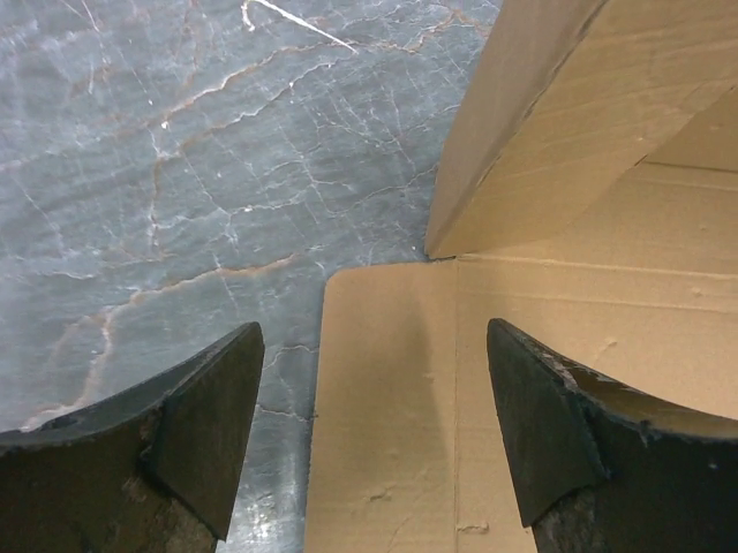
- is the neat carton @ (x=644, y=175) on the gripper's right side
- yes
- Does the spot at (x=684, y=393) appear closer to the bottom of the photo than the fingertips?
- yes
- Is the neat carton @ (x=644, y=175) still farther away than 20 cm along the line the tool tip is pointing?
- no
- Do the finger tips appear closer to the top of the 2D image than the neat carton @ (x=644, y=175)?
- no
